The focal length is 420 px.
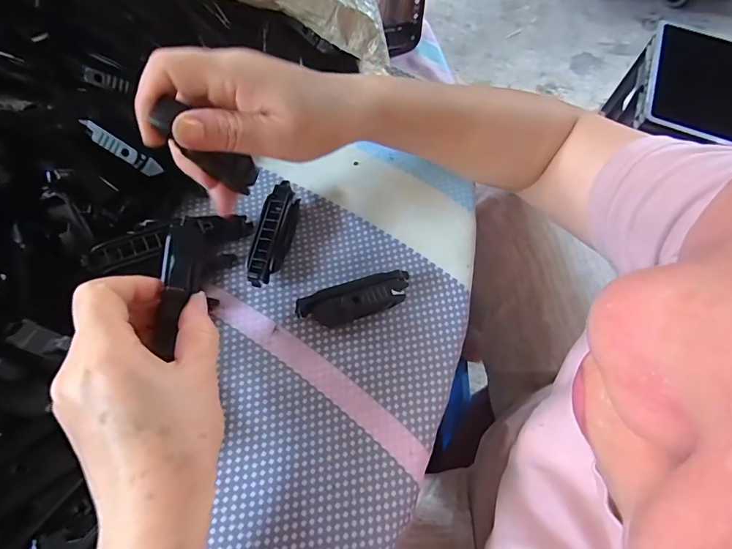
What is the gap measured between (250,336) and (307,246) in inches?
3.11

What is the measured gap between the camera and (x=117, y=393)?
0.569 ft

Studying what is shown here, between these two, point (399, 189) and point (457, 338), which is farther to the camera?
point (399, 189)

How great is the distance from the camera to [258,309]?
0.295 m

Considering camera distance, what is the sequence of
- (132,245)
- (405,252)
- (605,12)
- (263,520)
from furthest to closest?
(605,12)
(405,252)
(132,245)
(263,520)

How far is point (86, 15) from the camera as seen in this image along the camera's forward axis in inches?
12.22

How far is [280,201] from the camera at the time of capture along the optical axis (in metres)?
0.305

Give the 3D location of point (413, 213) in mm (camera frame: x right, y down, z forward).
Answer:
(38, -49, 336)

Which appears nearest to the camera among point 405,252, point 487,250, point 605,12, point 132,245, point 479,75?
point 132,245

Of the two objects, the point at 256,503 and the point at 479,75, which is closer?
the point at 256,503

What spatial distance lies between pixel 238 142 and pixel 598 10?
2.226m

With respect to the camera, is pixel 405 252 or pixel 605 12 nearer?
pixel 405 252

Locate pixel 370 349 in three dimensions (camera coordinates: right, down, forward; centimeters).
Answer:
(0.3, 5.2, 28.8)

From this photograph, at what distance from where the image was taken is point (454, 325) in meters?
0.299

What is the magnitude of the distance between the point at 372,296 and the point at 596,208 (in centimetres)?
17.1

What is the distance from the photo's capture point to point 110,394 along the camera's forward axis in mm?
173

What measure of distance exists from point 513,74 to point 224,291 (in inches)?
66.15

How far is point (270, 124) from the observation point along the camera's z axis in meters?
0.214

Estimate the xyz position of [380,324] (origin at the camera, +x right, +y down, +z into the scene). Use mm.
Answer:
(10, 35, 295)

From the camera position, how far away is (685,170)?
25.7cm

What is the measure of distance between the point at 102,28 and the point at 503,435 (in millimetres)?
482

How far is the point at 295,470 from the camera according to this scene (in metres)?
0.256
